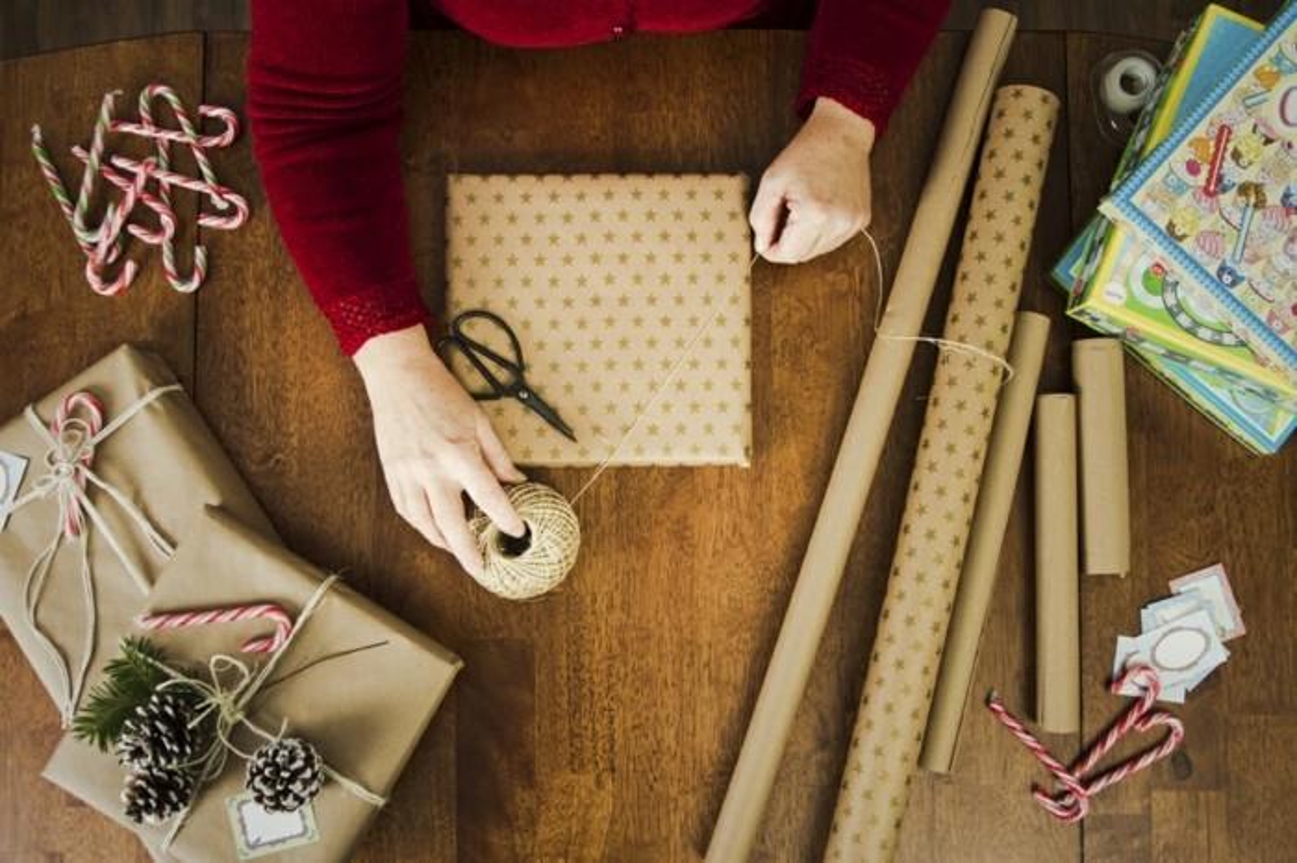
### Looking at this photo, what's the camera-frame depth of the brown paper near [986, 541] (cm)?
135.5 centimeters.

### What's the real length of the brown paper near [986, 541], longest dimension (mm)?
Somewhere around 410 millimeters.

